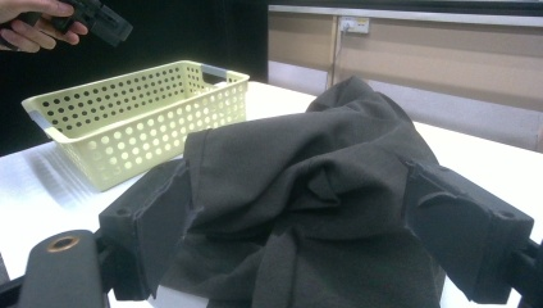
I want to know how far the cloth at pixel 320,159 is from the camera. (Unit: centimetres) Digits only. 17.9
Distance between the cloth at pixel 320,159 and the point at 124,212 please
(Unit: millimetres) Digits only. 132
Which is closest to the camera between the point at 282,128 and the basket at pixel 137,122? point at 282,128
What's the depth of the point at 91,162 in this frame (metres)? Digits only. 0.332
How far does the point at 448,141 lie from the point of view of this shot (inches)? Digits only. 18.7
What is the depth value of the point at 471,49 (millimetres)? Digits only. 1272
